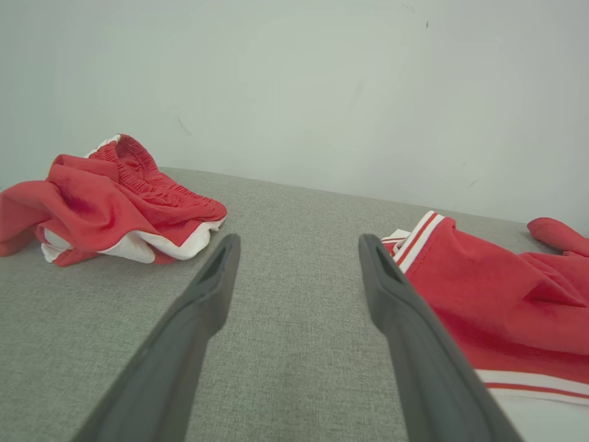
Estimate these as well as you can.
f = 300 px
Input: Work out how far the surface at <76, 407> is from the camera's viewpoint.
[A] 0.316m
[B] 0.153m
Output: B
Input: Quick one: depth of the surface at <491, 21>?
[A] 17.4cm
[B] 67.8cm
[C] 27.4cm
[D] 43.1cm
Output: D
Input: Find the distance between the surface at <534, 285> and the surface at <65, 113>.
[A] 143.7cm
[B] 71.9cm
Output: B
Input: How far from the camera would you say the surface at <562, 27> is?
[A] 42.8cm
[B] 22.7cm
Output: A
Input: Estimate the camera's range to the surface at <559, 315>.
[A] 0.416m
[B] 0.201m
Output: B
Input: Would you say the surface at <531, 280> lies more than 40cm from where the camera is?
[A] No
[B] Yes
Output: A
